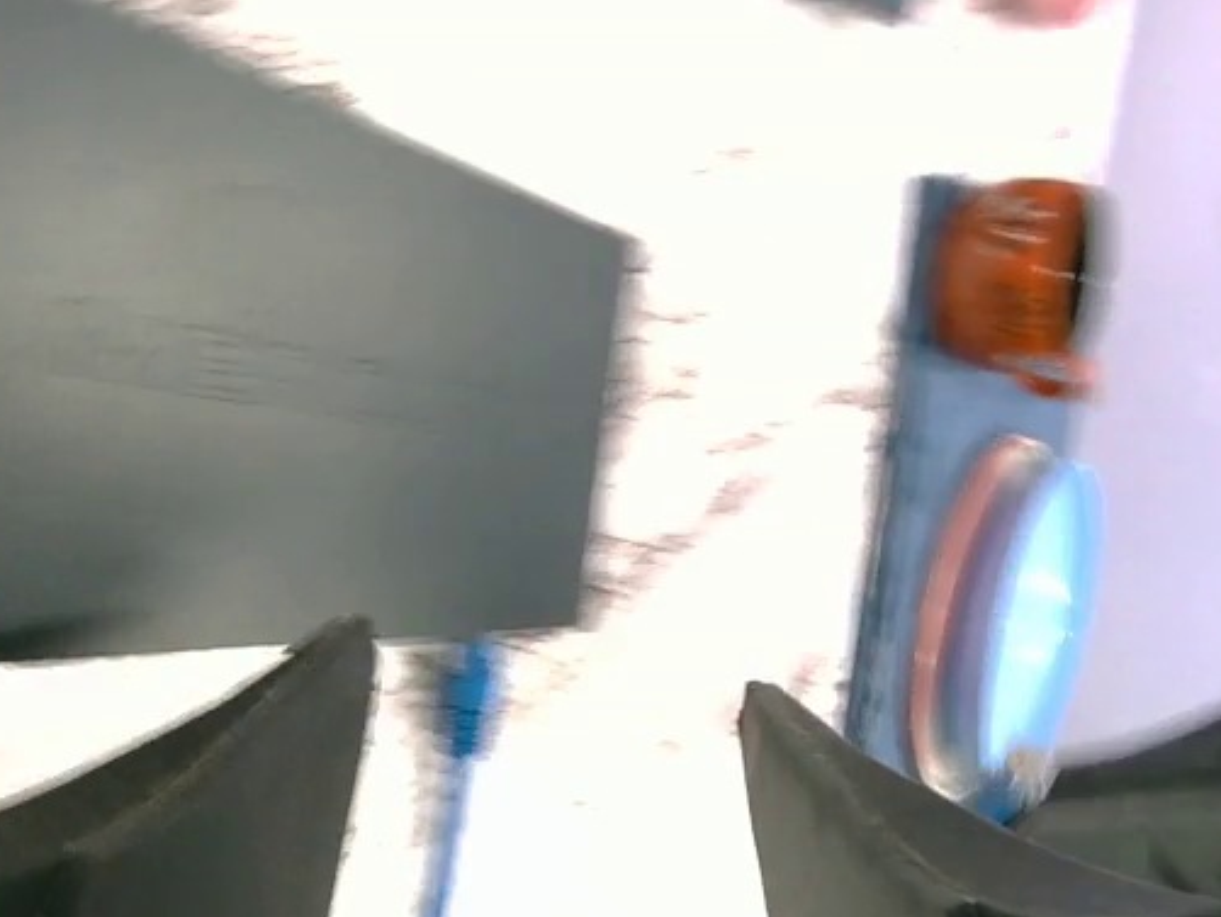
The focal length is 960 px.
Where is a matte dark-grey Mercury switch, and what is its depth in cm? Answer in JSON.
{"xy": [203, 366], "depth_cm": 15.4}
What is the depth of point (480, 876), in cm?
27.1
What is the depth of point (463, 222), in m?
0.190
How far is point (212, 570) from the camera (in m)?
0.162
